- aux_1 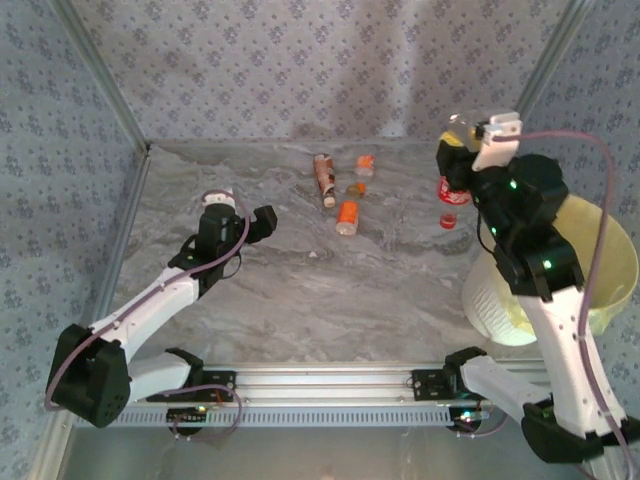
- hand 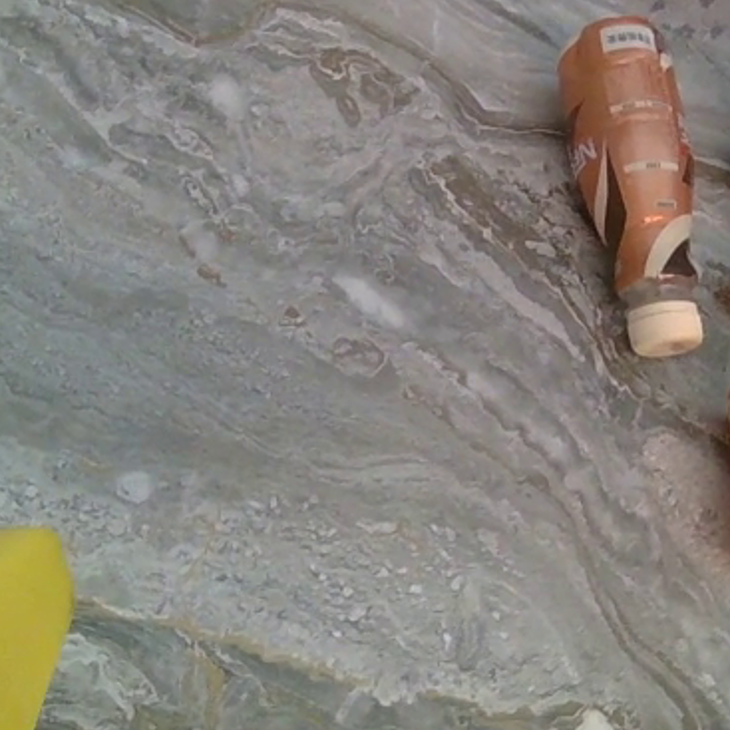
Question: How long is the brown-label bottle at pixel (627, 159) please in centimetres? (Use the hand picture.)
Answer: 16.7

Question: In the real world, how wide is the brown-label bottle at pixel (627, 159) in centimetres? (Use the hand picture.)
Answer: 5.2

